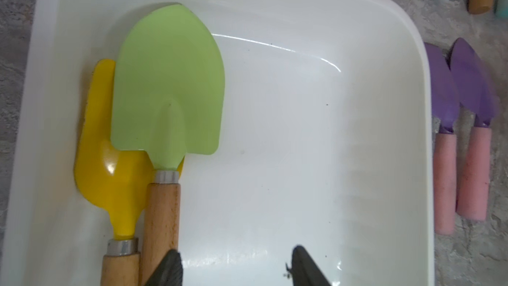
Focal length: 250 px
(1) If the two objects were slid sideways until they lined up along the camera's line of sight, which would block the other from view, the yellow shovel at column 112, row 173 or the pink handle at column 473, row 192?
Solution: the yellow shovel
(2) If the image were cropped to keep only x >= width / 2, would the pink handle be cut out?
Solution: no
(3) If the photo were rotated 90 degrees clockwise, would the yellow shovel appear below or above the pink handle?
Solution: above
(4) Which vertical edge of the frame is the closest one to the yellow shovel, right or left?
Solution: left
(5) Would a depth camera at this viewpoint give the yellow shovel a lesser depth reading than the pink handle?
Solution: yes
